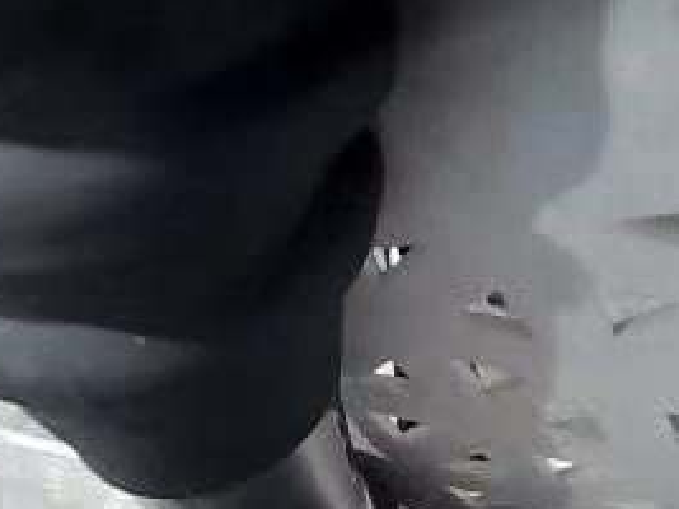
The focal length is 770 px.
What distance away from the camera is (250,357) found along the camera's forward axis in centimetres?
6.2

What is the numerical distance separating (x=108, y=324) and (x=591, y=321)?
44 mm

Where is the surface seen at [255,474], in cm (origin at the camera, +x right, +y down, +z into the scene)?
(-0.8, 2.1, 7.3)

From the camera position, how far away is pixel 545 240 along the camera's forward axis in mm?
67

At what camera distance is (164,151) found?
0.163 feet

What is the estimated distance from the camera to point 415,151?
0.215 ft

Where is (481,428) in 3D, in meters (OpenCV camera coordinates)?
(0.018, 0.022, 0.096)

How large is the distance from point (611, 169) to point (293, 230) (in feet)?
0.08

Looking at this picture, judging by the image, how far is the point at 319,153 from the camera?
0.184 ft

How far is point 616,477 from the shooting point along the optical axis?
9.6 centimetres

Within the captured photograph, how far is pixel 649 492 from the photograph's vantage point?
3.80 inches

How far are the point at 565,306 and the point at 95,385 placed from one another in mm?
43

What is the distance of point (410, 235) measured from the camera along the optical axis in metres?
0.07

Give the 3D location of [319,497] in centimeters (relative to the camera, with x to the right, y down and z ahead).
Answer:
(-0.2, 2.7, 8.2)

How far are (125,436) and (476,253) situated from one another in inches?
1.37

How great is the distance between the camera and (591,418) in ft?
0.28
